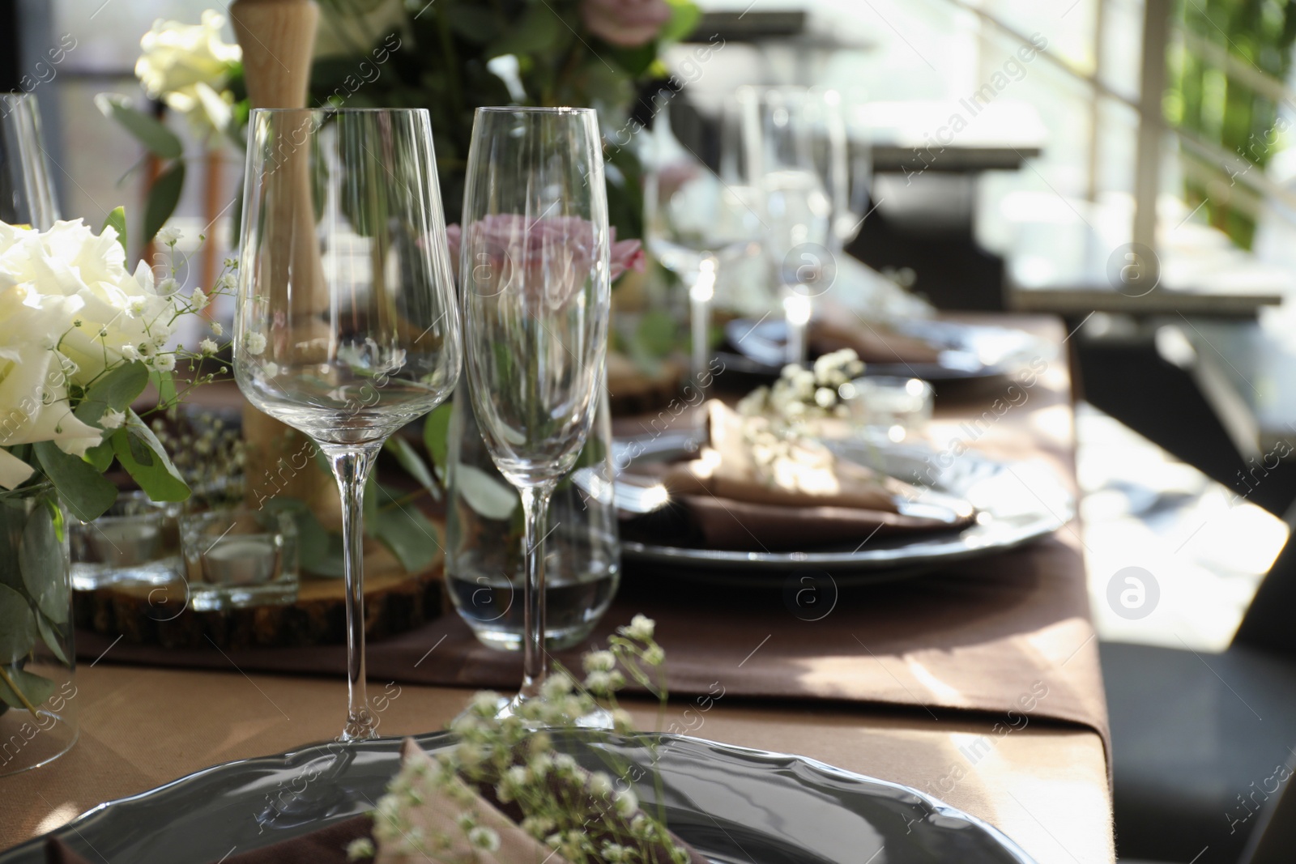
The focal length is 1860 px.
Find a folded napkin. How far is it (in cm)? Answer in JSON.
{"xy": [784, 491], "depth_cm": 99.3}
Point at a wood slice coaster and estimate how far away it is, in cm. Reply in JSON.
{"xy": [265, 623], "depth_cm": 90.4}
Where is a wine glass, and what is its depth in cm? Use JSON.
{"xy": [347, 306], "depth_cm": 73.9}
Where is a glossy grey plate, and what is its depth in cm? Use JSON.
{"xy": [888, 556], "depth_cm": 93.4}
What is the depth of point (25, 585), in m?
0.79
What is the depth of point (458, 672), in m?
0.89
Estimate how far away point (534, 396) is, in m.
0.78
